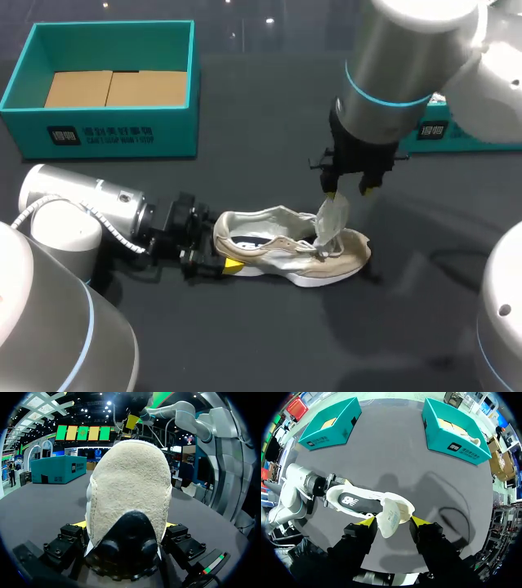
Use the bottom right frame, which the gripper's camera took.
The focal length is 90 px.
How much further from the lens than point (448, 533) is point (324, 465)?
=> Point (324, 465) is farther by 0.053 metres.
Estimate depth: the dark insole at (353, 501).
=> Somewhere near 0.274 metres.
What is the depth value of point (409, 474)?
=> Approximately 0.328 metres.
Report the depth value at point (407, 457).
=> 0.339 metres, roughly.
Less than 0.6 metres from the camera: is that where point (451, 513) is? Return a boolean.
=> true
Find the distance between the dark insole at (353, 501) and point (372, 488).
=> 0.089 metres
